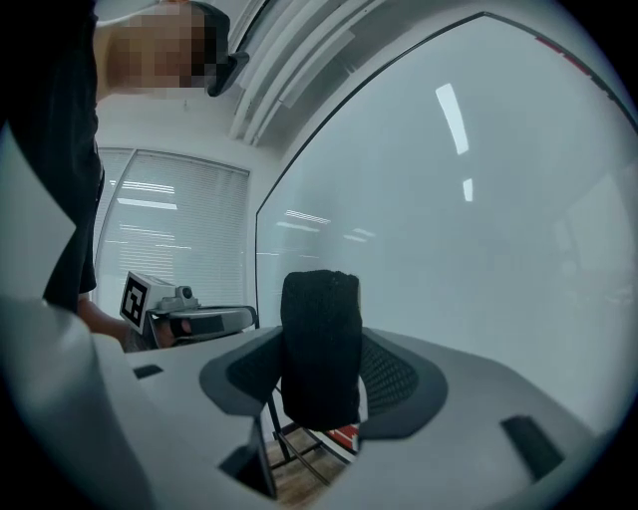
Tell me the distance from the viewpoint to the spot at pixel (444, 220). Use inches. 6.2 inches
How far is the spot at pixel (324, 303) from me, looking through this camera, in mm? 88 millimetres
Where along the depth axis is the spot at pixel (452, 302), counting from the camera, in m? 0.142 metres
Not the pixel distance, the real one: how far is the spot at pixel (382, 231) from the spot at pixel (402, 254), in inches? 2.0 inches
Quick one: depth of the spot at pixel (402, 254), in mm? 200 millimetres
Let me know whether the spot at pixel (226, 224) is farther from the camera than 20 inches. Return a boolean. true
